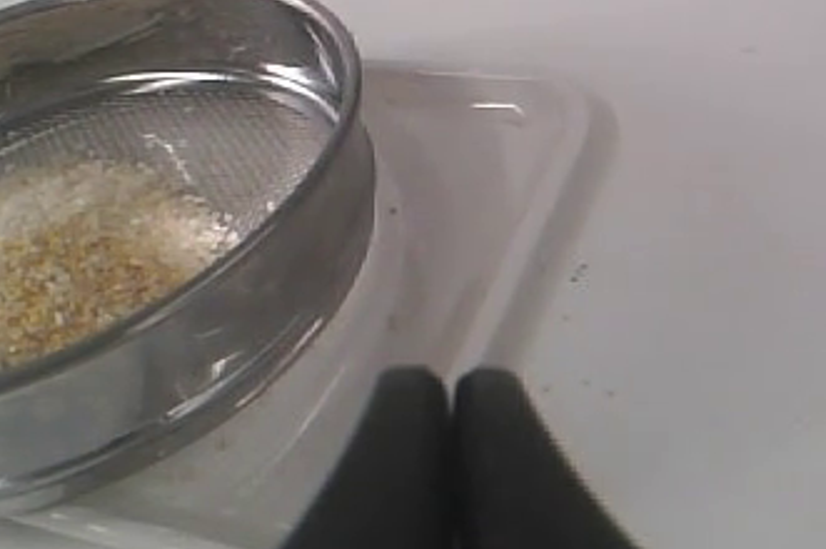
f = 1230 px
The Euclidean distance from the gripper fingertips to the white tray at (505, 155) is 29.4 cm.
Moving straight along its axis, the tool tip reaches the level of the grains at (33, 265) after 24.0 cm.
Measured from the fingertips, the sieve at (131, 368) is 20.6 cm away.
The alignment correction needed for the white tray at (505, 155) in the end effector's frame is 2.9 cm right and 7.6 cm down.
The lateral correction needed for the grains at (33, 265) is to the left.
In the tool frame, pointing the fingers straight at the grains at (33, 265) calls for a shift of 11.8 cm left and 9.5 cm down.
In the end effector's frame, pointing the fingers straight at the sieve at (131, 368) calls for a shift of 7.4 cm left and 8.9 cm down.
